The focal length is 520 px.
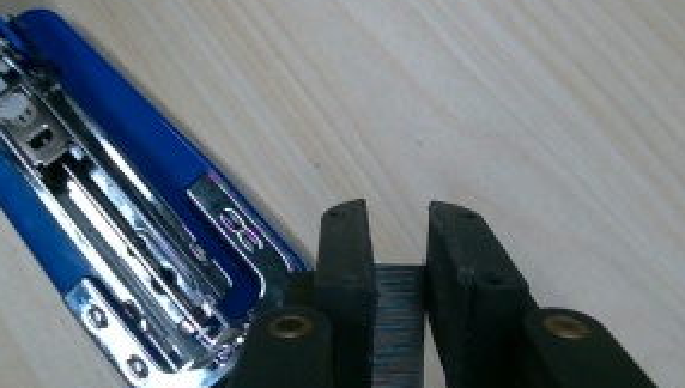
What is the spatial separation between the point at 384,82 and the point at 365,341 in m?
0.110

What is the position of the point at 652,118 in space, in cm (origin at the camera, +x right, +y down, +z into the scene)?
(9.7, -2.4, 16.2)

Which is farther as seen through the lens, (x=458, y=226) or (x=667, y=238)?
(x=667, y=238)

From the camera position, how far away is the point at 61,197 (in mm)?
145

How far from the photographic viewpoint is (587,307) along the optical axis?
0.487 feet

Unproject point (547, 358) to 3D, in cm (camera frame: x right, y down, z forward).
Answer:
(2.6, 2.0, 6.4)

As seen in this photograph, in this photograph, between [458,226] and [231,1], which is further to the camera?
[231,1]

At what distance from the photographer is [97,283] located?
142mm

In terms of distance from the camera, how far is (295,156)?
16.4cm

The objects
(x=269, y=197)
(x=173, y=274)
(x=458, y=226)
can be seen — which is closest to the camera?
(x=458, y=226)

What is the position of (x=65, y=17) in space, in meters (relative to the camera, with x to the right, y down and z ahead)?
(-0.094, -0.060, 0.180)

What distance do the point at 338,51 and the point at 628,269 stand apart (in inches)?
4.41

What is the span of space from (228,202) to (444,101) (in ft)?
0.244

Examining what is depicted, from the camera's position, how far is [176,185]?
0.147 meters

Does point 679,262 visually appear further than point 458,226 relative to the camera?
Yes

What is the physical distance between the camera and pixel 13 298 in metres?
0.156

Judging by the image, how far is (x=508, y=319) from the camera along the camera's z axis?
2.90 inches

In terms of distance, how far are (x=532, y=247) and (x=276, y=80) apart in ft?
0.314

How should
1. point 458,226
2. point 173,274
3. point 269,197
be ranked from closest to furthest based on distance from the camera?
point 458,226 → point 173,274 → point 269,197

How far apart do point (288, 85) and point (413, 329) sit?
10.1cm

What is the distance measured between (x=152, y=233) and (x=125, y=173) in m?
0.019

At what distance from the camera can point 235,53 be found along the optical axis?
0.174 meters

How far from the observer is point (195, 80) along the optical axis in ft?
0.564
